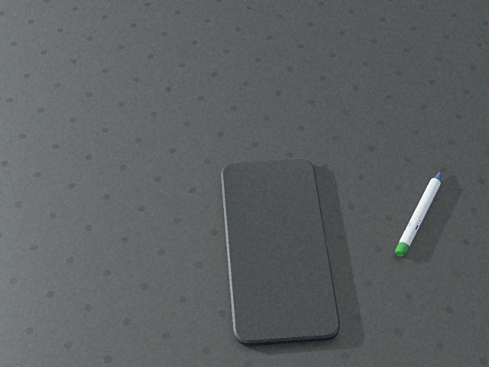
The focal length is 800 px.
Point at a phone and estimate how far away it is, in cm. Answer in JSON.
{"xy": [277, 254], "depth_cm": 60.2}
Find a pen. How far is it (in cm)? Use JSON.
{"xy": [418, 215], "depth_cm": 62.3}
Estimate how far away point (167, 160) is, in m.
0.662
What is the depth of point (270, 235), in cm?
61.1
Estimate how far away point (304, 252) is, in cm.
60.3
